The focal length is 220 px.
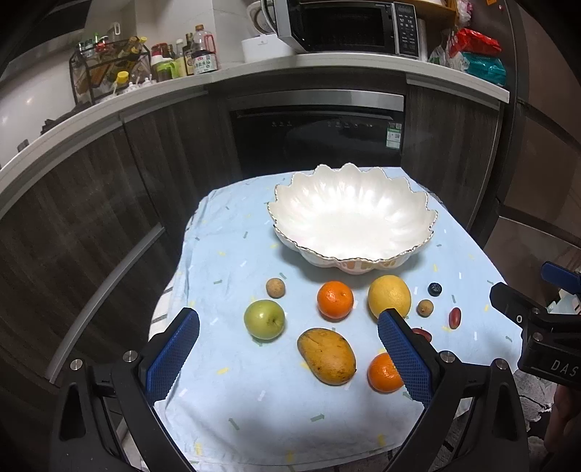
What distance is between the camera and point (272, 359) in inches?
9.33

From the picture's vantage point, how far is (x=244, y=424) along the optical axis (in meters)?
0.178

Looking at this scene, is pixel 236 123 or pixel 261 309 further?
pixel 236 123

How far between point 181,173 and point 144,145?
170 mm

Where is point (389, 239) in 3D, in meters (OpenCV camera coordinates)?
(0.176, -0.013, 0.356)

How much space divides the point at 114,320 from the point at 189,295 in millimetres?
367

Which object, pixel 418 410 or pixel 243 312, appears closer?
pixel 418 410

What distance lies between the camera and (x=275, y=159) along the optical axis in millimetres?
764

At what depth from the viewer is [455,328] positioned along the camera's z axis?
222 mm

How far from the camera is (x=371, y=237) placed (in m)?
0.367

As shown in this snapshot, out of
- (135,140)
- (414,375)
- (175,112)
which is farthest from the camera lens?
(175,112)

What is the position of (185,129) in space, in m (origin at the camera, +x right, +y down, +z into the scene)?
(-0.317, -0.369, 0.575)

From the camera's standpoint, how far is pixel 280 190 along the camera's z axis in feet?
1.311

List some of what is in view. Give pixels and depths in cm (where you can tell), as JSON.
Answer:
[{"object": "mango", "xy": [325, 355], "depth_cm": 20.5}, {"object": "white scalloped bowl", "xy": [350, 214], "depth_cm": 42.0}, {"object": "microwave", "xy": [345, 25]}, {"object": "green apple", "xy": [263, 320], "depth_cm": 23.6}, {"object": "dishwasher", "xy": [316, 134], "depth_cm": 64.5}, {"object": "lemon", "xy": [389, 296], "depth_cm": 23.2}]

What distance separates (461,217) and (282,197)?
670 millimetres

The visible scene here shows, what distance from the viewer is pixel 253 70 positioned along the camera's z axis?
52.1 centimetres

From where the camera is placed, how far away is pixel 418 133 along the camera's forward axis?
512mm

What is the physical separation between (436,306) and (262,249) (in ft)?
0.949
